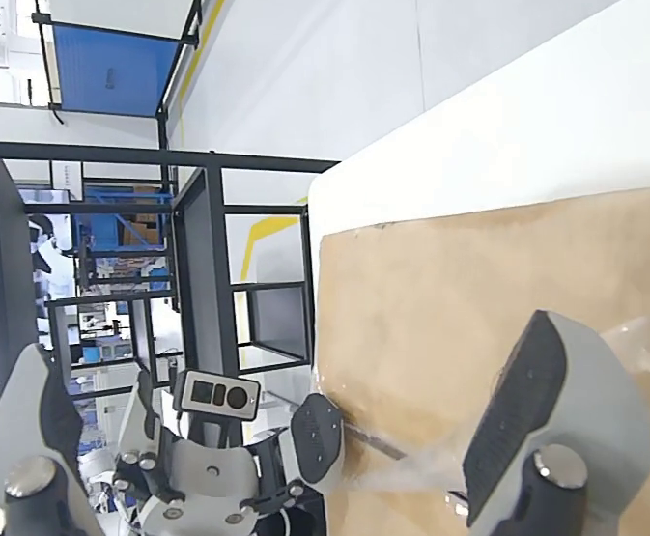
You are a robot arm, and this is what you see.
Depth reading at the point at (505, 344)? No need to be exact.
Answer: 19 cm.
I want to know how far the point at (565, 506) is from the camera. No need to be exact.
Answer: 7 cm.
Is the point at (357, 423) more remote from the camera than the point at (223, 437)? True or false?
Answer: False.
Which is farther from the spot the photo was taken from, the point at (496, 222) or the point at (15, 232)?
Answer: The point at (15, 232).
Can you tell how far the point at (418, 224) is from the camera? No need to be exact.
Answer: 23 cm.
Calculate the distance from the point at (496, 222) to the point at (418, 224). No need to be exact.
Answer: 5 cm.
